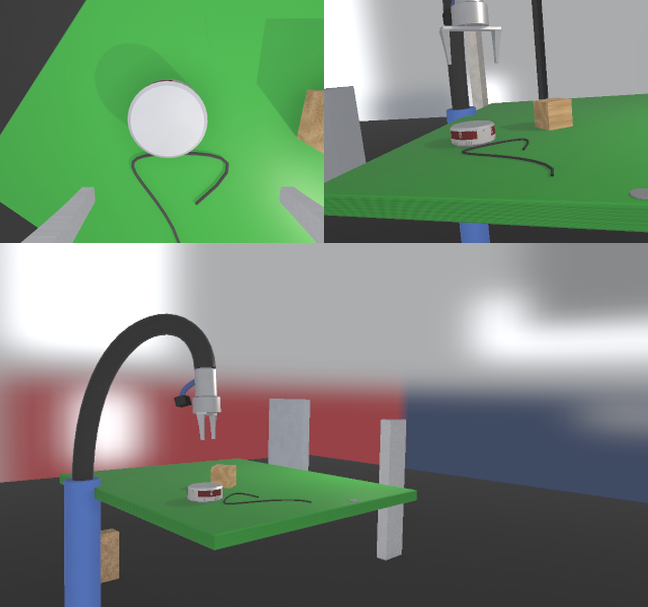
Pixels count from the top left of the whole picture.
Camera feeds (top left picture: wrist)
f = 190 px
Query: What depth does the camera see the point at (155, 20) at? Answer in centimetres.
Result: 20.7 cm
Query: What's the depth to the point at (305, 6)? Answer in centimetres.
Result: 19.3 cm
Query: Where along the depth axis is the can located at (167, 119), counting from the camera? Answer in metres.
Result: 0.200 m
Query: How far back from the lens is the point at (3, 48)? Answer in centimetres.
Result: 86.0 cm
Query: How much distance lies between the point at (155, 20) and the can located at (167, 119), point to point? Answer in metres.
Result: 0.107 m
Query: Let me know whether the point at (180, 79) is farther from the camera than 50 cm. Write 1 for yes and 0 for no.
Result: 0
